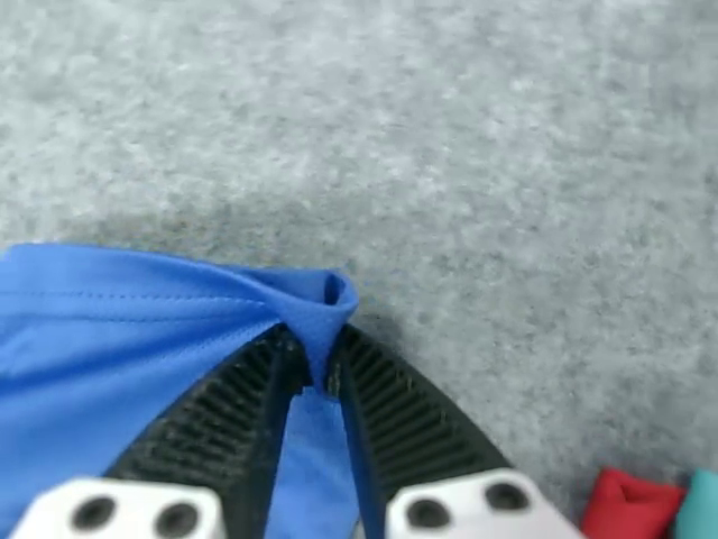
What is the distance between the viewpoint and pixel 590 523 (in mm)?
138

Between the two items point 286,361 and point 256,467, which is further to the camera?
point 286,361

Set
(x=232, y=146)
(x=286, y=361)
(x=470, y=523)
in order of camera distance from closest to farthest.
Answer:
(x=470, y=523)
(x=286, y=361)
(x=232, y=146)

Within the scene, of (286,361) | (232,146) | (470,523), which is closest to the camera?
(470,523)

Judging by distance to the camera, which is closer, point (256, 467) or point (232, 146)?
point (256, 467)

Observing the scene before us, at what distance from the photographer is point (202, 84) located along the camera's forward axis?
137 millimetres

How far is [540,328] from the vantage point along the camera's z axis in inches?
5.58

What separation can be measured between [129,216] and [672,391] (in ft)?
0.519

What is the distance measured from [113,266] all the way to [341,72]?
3.08 inches

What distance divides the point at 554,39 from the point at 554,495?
126 millimetres

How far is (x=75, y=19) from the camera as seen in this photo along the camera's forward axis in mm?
135

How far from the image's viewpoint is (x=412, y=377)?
4.22 inches

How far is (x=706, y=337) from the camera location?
0.464 feet

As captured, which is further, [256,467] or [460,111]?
[460,111]

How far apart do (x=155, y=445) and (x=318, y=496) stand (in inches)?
2.70

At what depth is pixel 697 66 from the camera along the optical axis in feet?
0.439

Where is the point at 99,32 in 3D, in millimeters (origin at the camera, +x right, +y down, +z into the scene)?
(-67, -61, 135)

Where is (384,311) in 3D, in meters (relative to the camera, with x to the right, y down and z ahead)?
(0.009, 0.014, 0.142)

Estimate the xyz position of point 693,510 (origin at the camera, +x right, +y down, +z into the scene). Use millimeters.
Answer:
(85, 62, 126)

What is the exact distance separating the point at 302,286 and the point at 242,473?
58mm

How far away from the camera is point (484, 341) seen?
0.466 ft

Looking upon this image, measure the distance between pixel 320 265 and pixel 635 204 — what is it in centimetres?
8.7

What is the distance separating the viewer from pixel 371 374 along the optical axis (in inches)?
4.37
